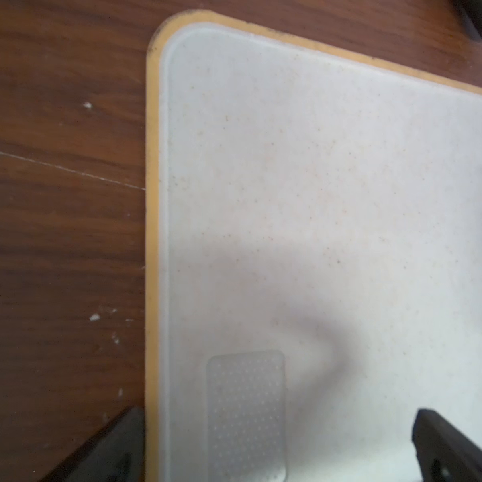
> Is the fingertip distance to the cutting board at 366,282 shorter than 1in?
no
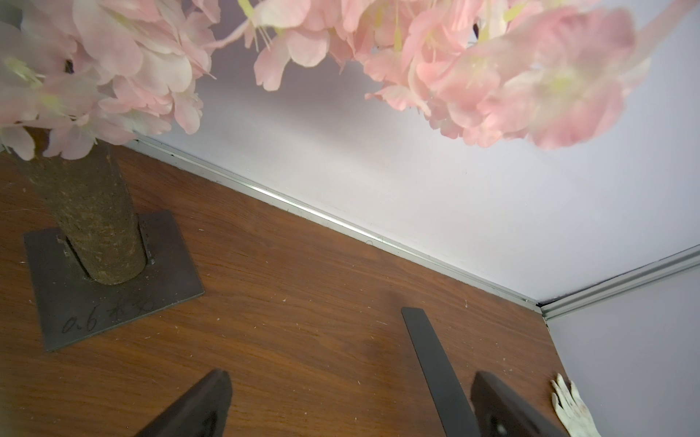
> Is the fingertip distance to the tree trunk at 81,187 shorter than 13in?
yes
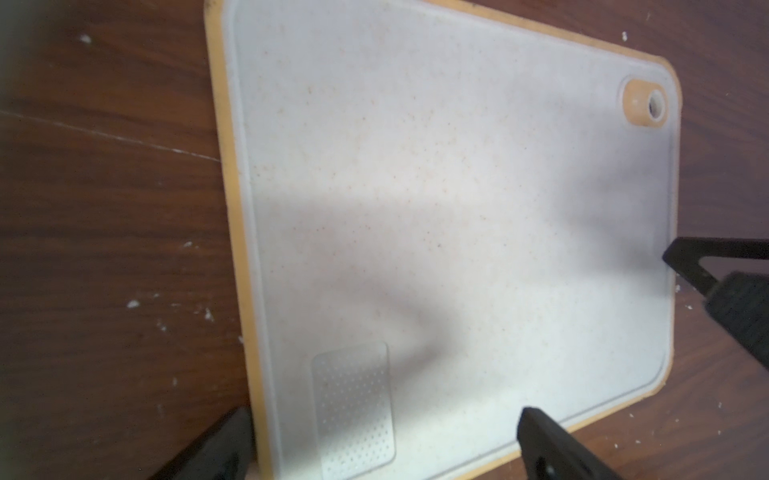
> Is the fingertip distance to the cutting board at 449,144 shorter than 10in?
yes
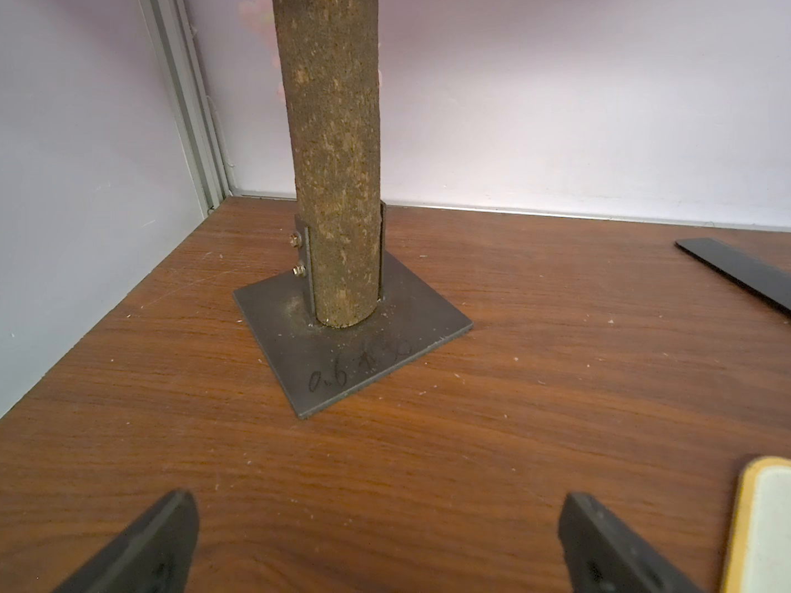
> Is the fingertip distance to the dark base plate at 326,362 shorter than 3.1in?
no
